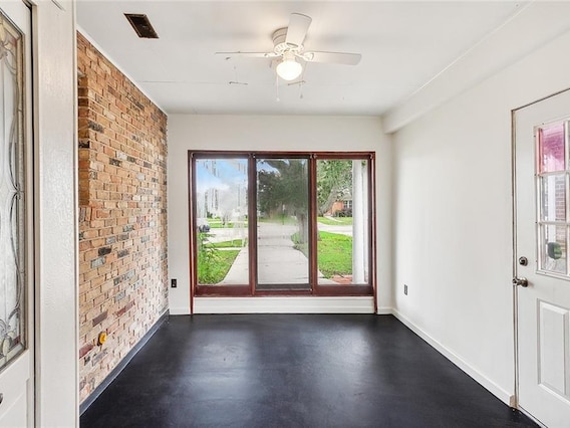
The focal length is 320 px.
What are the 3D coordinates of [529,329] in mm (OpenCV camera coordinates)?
(1601, 755, 2199)

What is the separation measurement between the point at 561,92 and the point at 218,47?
86.8 inches

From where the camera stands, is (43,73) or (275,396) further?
(275,396)

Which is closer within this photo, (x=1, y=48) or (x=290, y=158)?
(x=1, y=48)

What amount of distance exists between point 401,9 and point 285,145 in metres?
2.40

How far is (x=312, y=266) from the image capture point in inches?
173

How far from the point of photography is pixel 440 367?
292 centimetres

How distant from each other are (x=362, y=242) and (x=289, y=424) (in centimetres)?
274

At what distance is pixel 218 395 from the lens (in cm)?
241

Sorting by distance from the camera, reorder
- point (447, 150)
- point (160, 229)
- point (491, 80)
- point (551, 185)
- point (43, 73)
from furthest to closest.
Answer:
point (160, 229) → point (447, 150) → point (491, 80) → point (551, 185) → point (43, 73)

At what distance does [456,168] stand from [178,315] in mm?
3572

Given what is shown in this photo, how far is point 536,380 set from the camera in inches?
84.8

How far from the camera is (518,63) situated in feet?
7.31

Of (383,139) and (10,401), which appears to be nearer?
(10,401)

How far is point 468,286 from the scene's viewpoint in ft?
9.20

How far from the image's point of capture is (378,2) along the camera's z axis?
190 cm

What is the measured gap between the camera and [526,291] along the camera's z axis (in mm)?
2231

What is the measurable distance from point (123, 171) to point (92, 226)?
0.71m

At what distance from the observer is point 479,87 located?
262 cm

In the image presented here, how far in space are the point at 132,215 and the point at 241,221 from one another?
157 cm

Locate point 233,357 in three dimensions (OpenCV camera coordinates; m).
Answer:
(-0.49, 1.34, 3.01)

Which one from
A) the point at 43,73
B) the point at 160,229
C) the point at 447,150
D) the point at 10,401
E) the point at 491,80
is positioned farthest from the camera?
the point at 160,229

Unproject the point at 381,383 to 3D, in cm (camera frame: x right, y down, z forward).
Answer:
(77, 135, 263)
